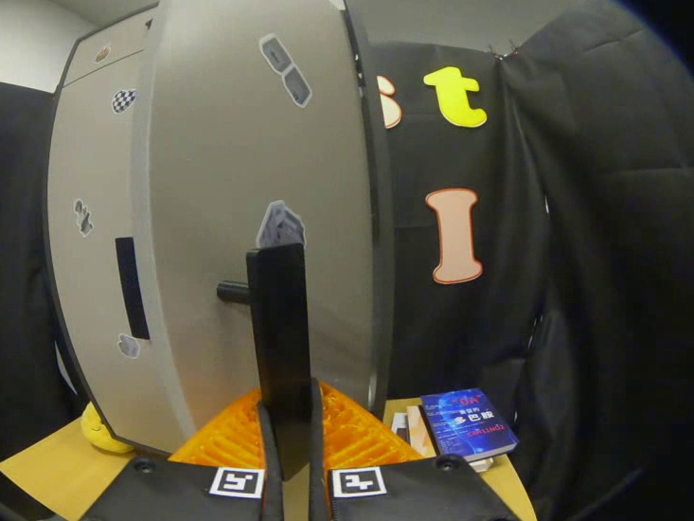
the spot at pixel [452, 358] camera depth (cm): 53.9
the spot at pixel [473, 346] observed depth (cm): 53.6
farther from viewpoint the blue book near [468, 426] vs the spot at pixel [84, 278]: blue book near [468, 426]
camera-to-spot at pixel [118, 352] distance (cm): 10.7
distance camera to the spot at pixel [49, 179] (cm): 9.9
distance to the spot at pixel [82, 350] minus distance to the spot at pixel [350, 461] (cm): 4.3
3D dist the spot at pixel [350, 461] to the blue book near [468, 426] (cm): 16.0
